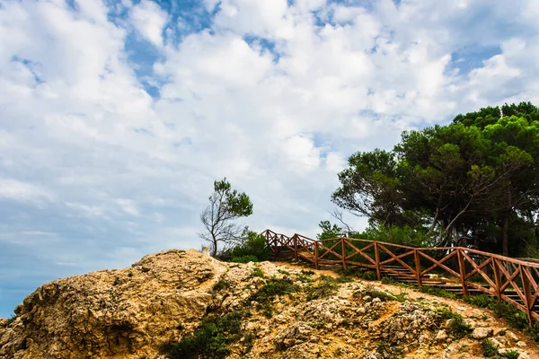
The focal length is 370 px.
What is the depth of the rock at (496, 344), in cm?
676.4
